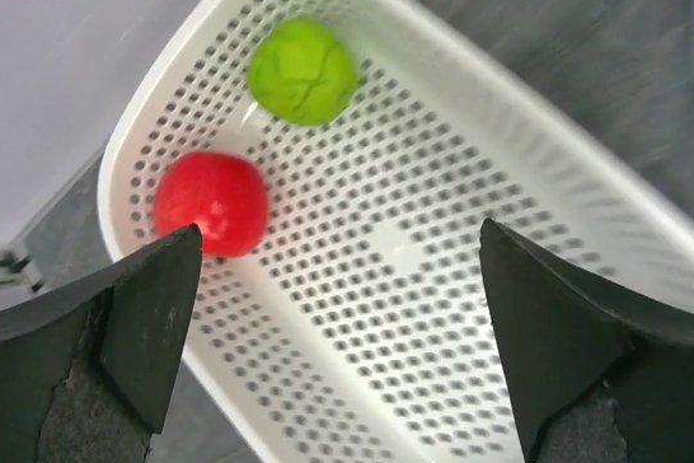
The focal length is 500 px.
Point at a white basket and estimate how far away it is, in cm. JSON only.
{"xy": [340, 342], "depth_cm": 35.3}
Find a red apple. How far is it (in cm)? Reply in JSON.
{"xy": [215, 191], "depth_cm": 31.3}
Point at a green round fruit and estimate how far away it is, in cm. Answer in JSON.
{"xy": [303, 76], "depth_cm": 29.9}
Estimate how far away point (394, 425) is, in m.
0.34
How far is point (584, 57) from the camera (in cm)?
30.3
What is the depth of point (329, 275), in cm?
35.8
